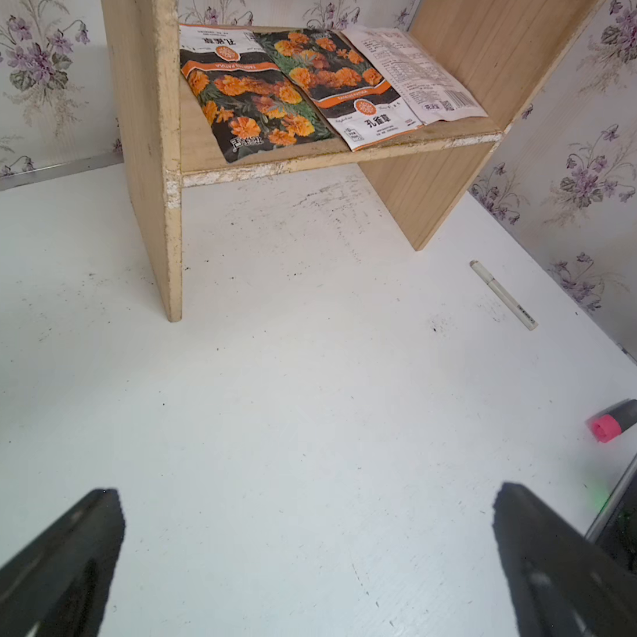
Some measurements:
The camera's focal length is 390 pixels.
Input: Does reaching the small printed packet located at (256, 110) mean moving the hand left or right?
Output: left
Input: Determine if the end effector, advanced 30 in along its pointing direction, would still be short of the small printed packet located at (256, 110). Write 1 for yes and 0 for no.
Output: 0
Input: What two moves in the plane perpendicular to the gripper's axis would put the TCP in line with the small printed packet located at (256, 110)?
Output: 1.8 in to the left, then 2.4 in up
